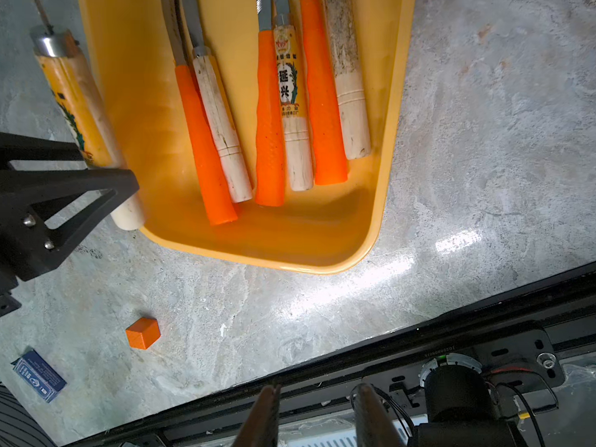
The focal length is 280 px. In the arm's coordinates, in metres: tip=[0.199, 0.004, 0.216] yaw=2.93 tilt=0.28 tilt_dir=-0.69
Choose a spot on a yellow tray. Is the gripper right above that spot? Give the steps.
Yellow tray: at (314, 236)
Going straight down, the gripper lands at: (357, 248)
Offset right in the image ≈ -0.047 m
Offset up in the image ≈ -0.009 m (as if seen from straight overhead; perspective puts the point's pixel above the landing spot)
Image right, in the arm's axes = (cos(yaw), sin(yaw)) = (cos(2.93), sin(2.93)) = (-0.978, 0.210)
Image up, in the arm's axes = (-sin(yaw), cos(yaw)) = (-0.210, -0.978)
Move = offset right × image right + offset up × image up = -0.047 × (-0.978, 0.210) + (-0.009) × (-0.210, -0.978) = (0.048, -0.001) m
Target = tip + move = (0.199, 0.004) + (0.048, -0.001) = (0.247, 0.003) m
Length of the move = √(0.048² + (-0.001)²) = 0.048 m
Lined up (within 0.02 m)? 0.048 ≥ 0.02, so no
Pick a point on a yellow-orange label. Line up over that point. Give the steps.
Yellow-orange label: at (289, 57)
Going straight down, the gripper lands at: (357, 248)
Offset right in the image ≈ -0.070 m
Offset up in the image ≈ 0.136 m
Image right, in the arm's axes = (cos(yaw), sin(yaw)) = (cos(2.93), sin(2.93)) = (-0.978, 0.210)
Image up, in the arm's axes = (-sin(yaw), cos(yaw)) = (-0.210, -0.978)
Move = offset right × image right + offset up × image up = -0.070 × (-0.978, 0.210) + 0.136 × (-0.210, -0.978) = (0.040, -0.148) m
Target = tip + move = (0.199, 0.004) + (0.040, -0.148) = (0.239, -0.144) m
Length of the move = √(0.040² + (-0.148)²) = 0.153 m
Lined up to begin with (within 0.02 m)? 0.153 ≥ 0.02, so no
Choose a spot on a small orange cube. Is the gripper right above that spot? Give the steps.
Small orange cube: at (144, 332)
Going straight down, the gripper lands at: (357, 248)
Offset right in the image ≈ -0.297 m
Offset up in the image ≈ -0.169 m
Image right, in the arm's axes = (cos(yaw), sin(yaw)) = (cos(2.93), sin(2.93)) = (-0.978, 0.210)
Image up, in the arm's axes = (-sin(yaw), cos(yaw)) = (-0.210, -0.978)
Move = offset right × image right + offset up × image up = -0.297 × (-0.978, 0.210) + (-0.169) × (-0.210, -0.978) = (0.326, 0.103) m
Target = tip + move = (0.199, 0.004) + (0.326, 0.103) = (0.525, 0.107) m
Length of the move = √(0.326² + 0.103²) = 0.342 m
Lined up (within 0.02 m)? 0.342 ≥ 0.02, so no
